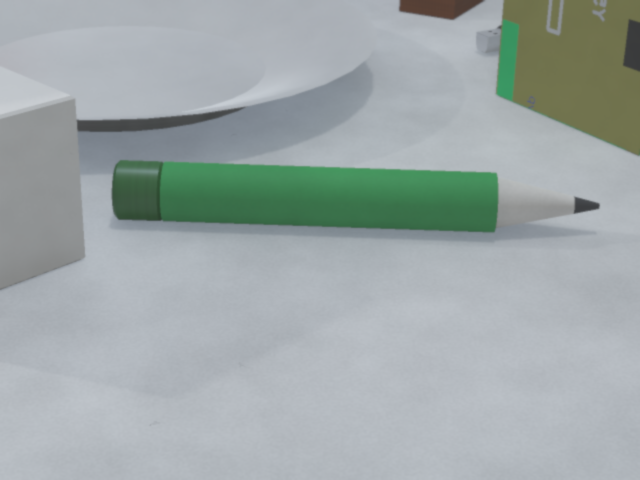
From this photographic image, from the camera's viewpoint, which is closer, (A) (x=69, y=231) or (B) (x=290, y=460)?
(B) (x=290, y=460)

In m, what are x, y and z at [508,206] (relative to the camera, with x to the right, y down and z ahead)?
(0.055, -0.010, 0.377)

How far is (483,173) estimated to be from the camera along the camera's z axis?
1.249 feet

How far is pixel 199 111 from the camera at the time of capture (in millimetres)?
419

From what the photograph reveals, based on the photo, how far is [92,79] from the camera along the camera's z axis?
1.615ft

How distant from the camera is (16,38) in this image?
536mm

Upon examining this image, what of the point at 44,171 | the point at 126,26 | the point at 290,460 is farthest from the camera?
the point at 126,26

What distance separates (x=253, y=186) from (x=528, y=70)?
0.148 meters

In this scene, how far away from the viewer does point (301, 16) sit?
54.1cm

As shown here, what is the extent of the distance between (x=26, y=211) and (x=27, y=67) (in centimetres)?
17.4

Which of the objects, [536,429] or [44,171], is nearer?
[536,429]

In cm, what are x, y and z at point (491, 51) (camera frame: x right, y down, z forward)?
(7.2, -7.9, 54.2)

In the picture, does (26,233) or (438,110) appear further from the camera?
(438,110)

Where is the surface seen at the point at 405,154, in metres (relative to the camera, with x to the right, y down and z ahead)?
(0.029, -0.029, 0.441)

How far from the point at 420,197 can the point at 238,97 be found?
121 mm

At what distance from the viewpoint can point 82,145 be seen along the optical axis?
17.41 inches

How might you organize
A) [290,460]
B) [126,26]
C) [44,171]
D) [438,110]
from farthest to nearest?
[126,26] > [438,110] > [44,171] > [290,460]

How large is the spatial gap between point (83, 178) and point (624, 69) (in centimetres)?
18.4

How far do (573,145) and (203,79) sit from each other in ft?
0.467

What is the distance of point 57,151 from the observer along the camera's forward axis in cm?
34.5

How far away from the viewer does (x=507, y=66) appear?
0.488 m

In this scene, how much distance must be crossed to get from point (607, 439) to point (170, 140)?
21.2 cm

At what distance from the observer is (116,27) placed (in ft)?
1.820
